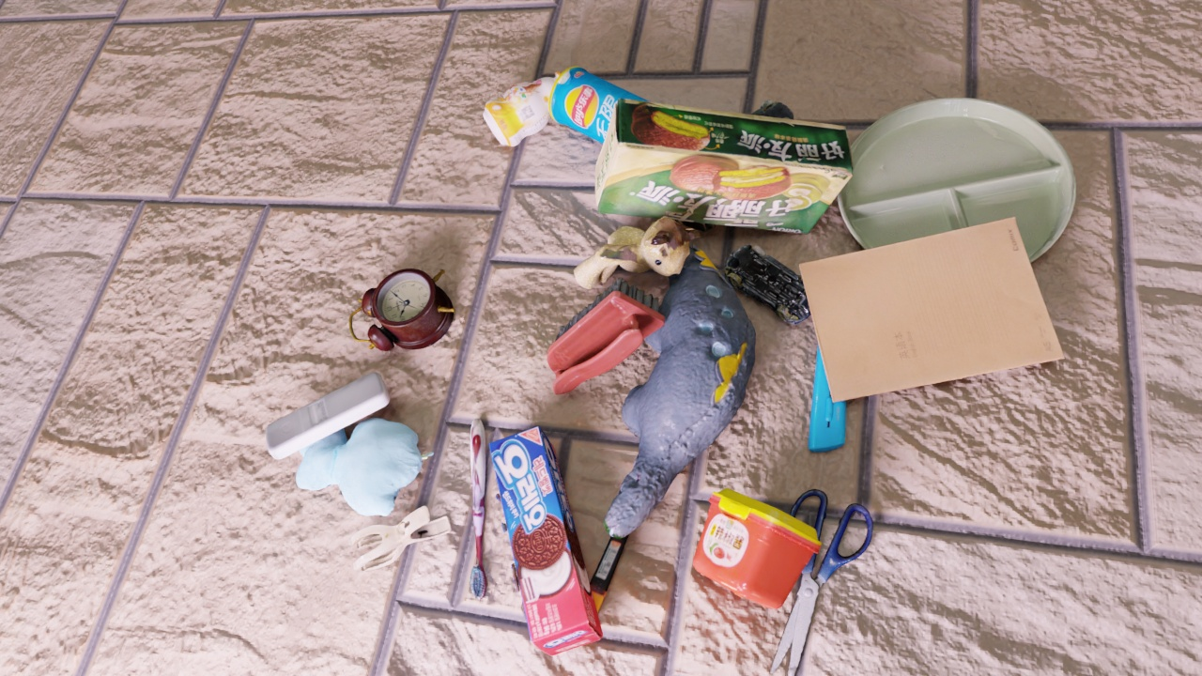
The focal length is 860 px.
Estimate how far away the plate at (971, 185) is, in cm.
89.9
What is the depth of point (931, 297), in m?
0.826
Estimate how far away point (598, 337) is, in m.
0.836
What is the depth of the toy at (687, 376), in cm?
84.6
